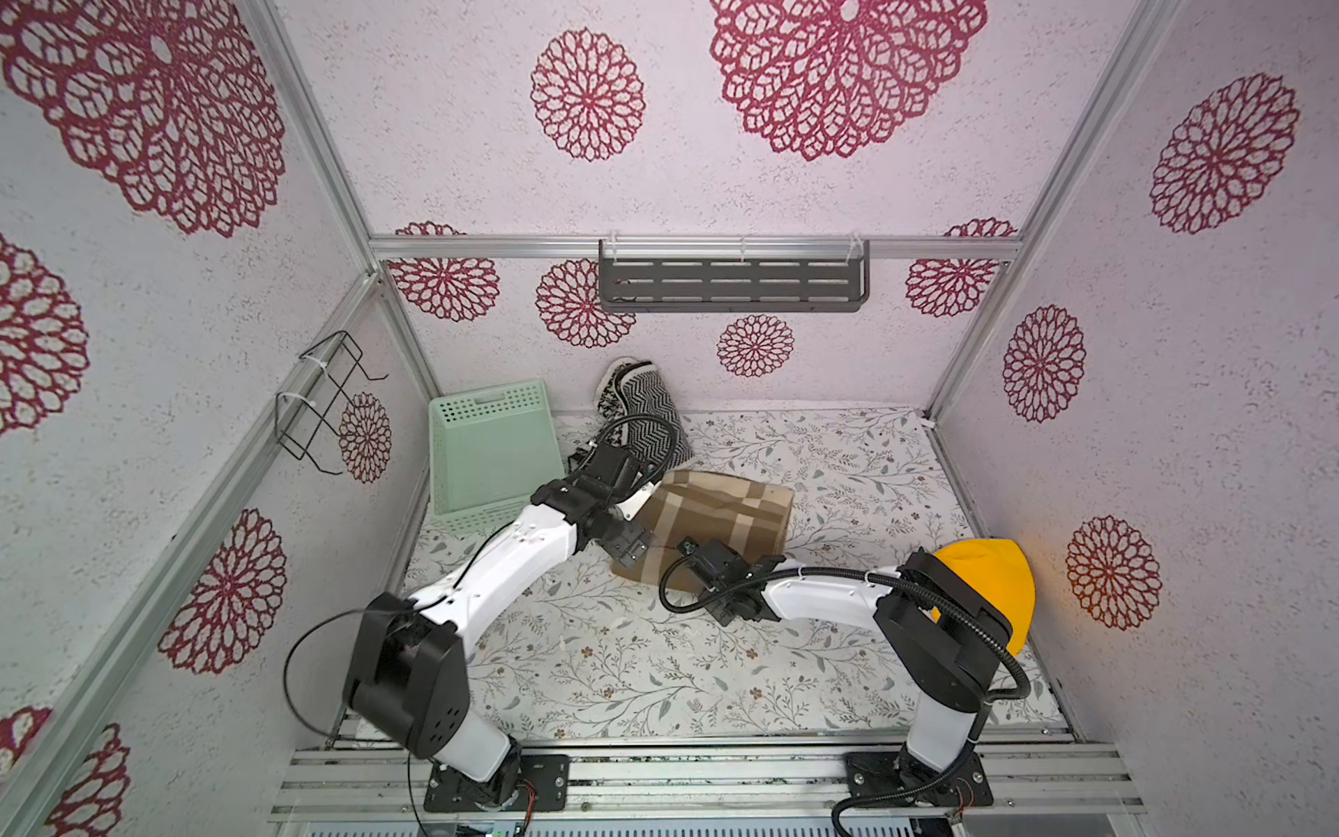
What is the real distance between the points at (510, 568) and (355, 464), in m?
0.607
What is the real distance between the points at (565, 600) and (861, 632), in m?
0.527
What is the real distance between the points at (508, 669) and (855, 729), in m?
0.565
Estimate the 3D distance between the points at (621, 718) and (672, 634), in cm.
15.7
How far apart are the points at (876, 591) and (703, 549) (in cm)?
26.0
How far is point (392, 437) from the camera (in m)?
1.069
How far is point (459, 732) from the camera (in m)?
0.485
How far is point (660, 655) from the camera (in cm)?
87.9
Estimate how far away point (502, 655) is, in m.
0.875
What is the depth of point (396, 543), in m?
1.075
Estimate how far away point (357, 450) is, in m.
0.947
